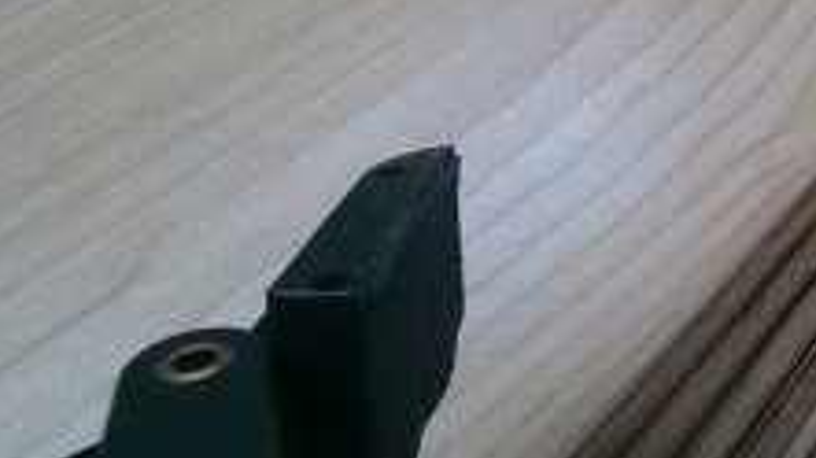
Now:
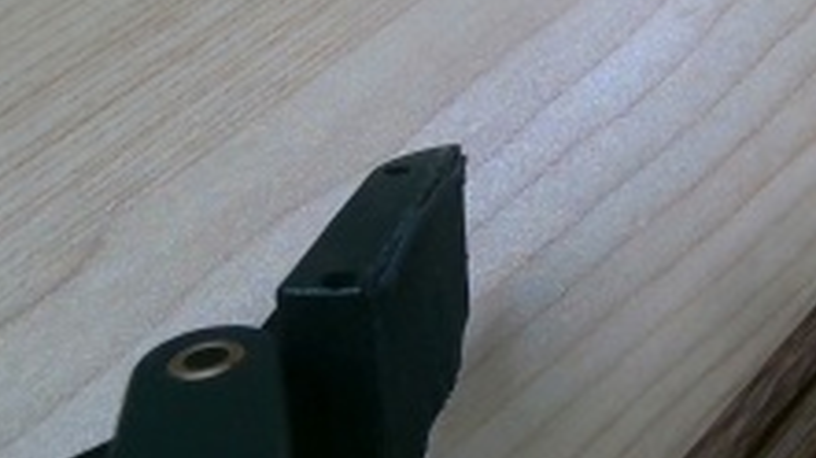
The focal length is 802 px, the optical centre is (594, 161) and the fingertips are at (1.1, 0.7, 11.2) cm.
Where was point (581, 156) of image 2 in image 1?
[522, 210]
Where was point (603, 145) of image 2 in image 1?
[539, 201]
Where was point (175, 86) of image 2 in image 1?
[200, 148]
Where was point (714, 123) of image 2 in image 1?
[621, 187]
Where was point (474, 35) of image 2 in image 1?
[440, 116]
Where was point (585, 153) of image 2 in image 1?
[525, 207]
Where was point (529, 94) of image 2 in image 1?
[483, 162]
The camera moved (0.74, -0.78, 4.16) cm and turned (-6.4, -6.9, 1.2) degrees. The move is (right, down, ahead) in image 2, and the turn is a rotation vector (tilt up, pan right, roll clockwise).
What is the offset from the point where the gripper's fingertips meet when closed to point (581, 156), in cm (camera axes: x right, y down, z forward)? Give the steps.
Match in image 1: (522, 210)
Lens distortion: small
With the camera's turn undone = (522, 210) rotated by (6.4, 6.9, -1.2) degrees = (619, 121)
Disparity in x = 619 − 581 = 38 px
Pixels from centre = 619 − 594 = 25 px
Depth = (focal length × move right − pixels from centre × move ahead) / disparity = (802 × 0.74 − 25 × 4.16) / 38 = (593.48 − 104) / 38 = 489.48 / 38 = 12.9 cm
Right of the camera = (x − centre x) × depth / focal length = (581 − 594) × 12.9 / 802 = -0.2 cm
Down from the camera = (y − centre y) × depth / focal length = (156 − 161) × 12.9 / 802 = -0.1 cm
From the fingertips = (right, down, depth) − fingertips = (-0.2, -0.1, 12.9) − (1.1, 0.7, 11.2) = (-1.3, -0.8, 1.7) cm
If I closed now, would that point be between the fingertips? no
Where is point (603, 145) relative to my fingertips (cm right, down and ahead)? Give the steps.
Match in image 1: (539, 201)
Lens distortion: small
With the camera's turn undone = (539, 201) rotated by (6.4, 6.9, -1.2) degrees = (636, 111)
Disparity in y = 111 − 145 = -34 px
Pixels from centre = 111 − 161 = -50 px
Depth = (focal length × move down − pixels from centre × move ahead) / disparity = (802 × (-0.78) − (-50) × 4.16) / (-34) = (-625.56 − (-208)) / (-34) = -417.56 / (-34) = 12.3 cm
Right of the camera = (x − centre x) × depth / focal length = (603 − 594) × 12.3 / 802 = 0.1 cm
Down from the camera = (y − centre y) × depth / focal length = (145 − 161) × 12.3 / 802 = -0.2 cm
From the fingertips = (right, down, depth) − fingertips = (0.1, -0.2, 12.3) − (1.1, 0.7, 11.2) = (-1.0, -0.9, 1.1) cm
If I closed now, would that point be between the fingertips? maybe
